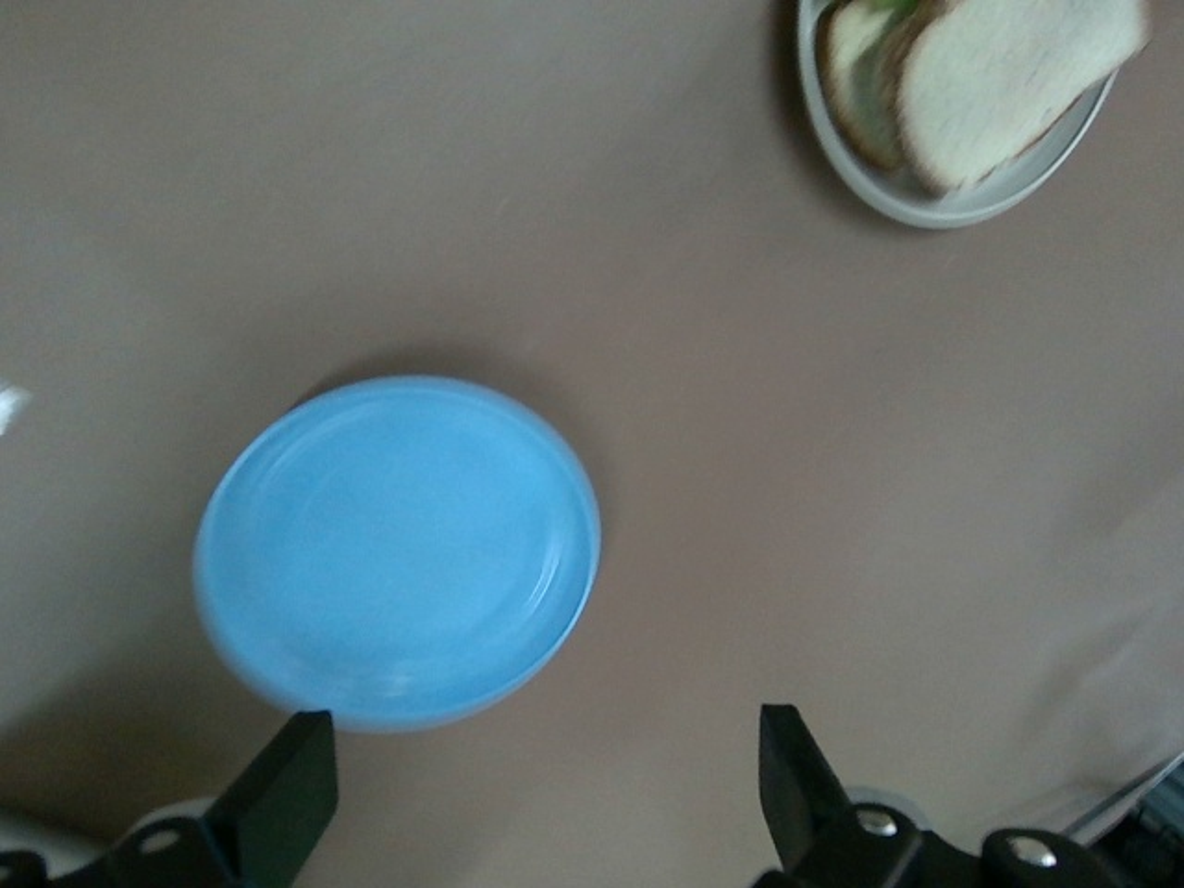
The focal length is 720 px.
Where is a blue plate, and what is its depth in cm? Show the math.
Pixel: (396, 555)
Opposite edges: (215, 494), (582, 609)
Apparent span = √((582 − 215)² + (609 − 494)²) = 385 px
Actual span ≈ 20.1 cm
Distance = focal length × actual span ÷ apparent span = 720 × 20.1 ÷ 385 = 37.6 cm
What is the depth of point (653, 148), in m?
0.360
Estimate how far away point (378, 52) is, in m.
0.313
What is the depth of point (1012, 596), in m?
0.545
